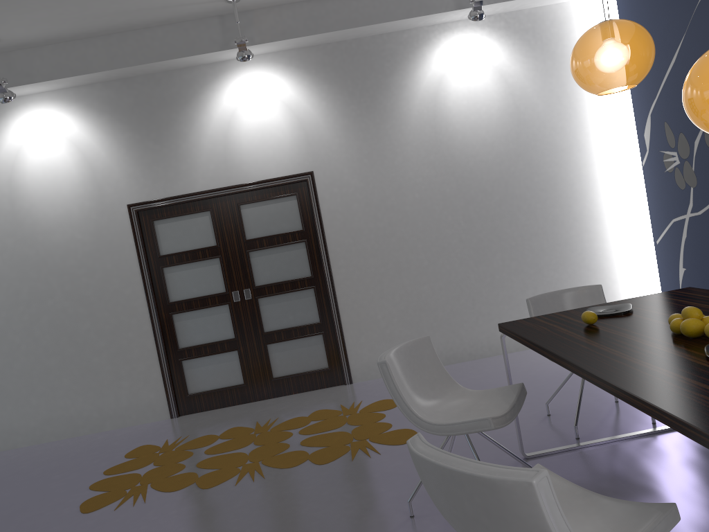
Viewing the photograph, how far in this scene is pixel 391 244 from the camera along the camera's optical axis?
585 cm

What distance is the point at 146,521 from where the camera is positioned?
358 cm

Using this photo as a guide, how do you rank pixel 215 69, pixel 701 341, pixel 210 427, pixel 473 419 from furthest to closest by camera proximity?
pixel 215 69, pixel 210 427, pixel 473 419, pixel 701 341

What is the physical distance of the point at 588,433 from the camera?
12.0 feet

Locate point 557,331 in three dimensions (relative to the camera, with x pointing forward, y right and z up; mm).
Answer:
(2993, 987, -319)

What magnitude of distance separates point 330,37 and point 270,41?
556 mm

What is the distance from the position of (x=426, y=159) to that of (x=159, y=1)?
2660 millimetres

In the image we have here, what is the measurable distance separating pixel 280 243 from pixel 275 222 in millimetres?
204

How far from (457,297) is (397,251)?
73 centimetres

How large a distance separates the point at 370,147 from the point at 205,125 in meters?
1.54

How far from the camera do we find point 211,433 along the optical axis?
5.12m

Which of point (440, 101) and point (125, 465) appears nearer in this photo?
point (125, 465)

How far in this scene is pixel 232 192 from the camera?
5746 millimetres

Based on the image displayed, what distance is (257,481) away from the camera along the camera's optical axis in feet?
12.7

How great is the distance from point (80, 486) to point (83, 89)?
137 inches

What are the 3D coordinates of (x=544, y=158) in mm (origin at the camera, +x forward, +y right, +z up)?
(5870, 1817, 1029)

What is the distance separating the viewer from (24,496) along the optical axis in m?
4.40

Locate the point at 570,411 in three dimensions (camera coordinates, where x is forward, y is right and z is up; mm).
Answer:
(4097, 1439, -968)

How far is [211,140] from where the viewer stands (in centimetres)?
572

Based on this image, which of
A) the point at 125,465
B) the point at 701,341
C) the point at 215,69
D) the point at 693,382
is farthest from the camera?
the point at 215,69

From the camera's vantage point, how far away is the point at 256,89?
18.8 ft

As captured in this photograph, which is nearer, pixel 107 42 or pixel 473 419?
pixel 473 419

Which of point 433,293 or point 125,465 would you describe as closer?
point 125,465
